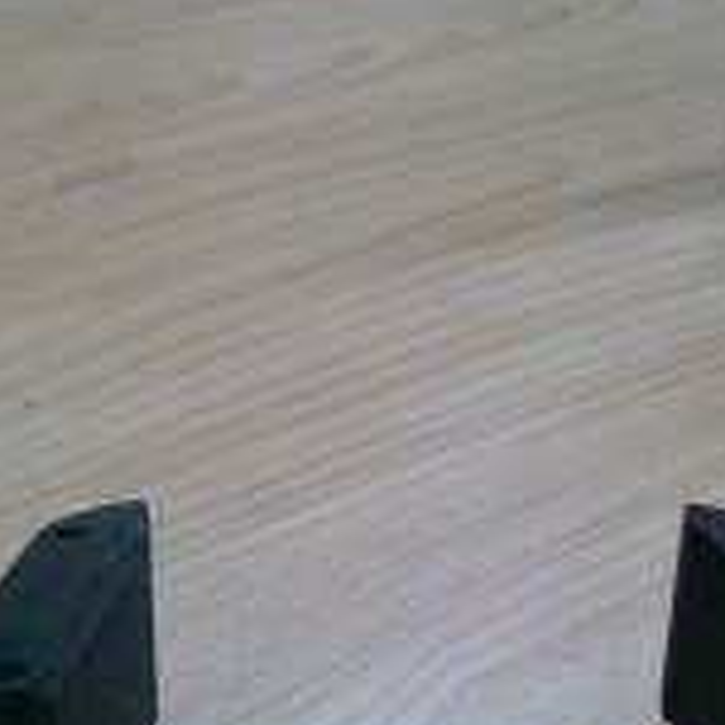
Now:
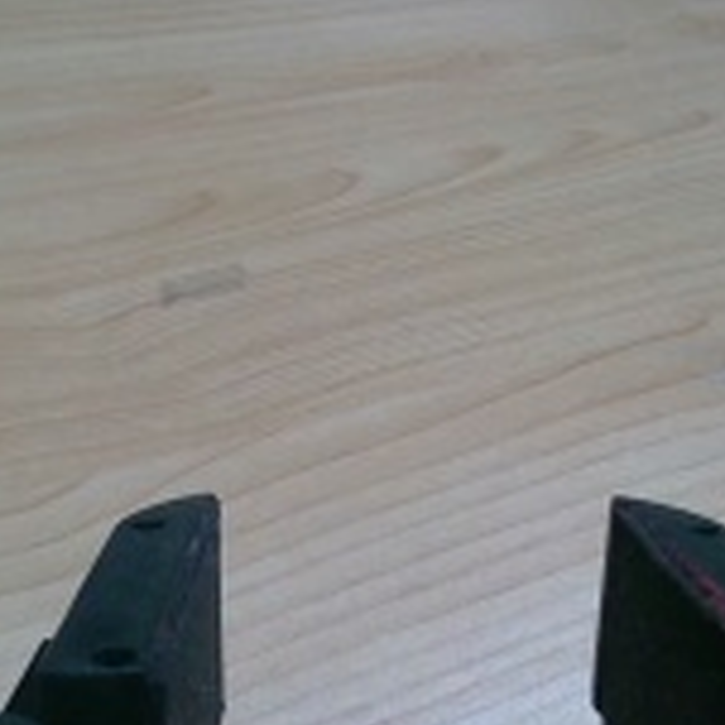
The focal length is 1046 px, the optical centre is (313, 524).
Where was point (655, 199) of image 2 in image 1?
[516, 82]
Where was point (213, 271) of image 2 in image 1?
[105, 162]
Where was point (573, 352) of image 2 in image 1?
[442, 208]
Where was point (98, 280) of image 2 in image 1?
out of view
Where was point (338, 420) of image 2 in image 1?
[225, 272]
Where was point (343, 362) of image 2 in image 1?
[228, 227]
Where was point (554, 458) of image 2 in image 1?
[425, 290]
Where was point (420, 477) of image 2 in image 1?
[302, 312]
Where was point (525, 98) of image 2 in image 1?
[395, 7]
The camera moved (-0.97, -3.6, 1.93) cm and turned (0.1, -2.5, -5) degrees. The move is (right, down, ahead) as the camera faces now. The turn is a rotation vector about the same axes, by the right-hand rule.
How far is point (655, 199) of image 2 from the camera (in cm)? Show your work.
In image 1: (516, 82)
Lens distortion: small
With the camera's turn undone = (516, 82) rotated by (-0.1, 2.5, 5) degrees = (602, 101)
Shift in y = 101 − 199 = -98 px
Pixels from centre = 101 − 524 = -423 px
Depth = (focal length × move down − pixels from centre × move ahead) / shift = (1046 × (-3.6) − (-423) × 1.93) / (-98) = (-3765.6 − (-816.39)) / (-98) = -2949.21 / (-98) = 30.1 cm
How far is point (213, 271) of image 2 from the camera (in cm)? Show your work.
In image 1: (105, 162)
Lens distortion: small
With the camera's turn undone = (105, 162) rotated by (-0.1, 2.5, 5) degrees = (184, 152)
Shift in y = 152 − 271 = -119 px
Pixels from centre = 152 − 524 = -372 px
Depth = (focal length × move down − pixels from centre × move ahead) / shift = (1046 × (-3.6) − (-372) × 1.93) / (-119) = (-3765.6 − (-717.96)) / (-119) = -3047.64 / (-119) = 25.6 cm
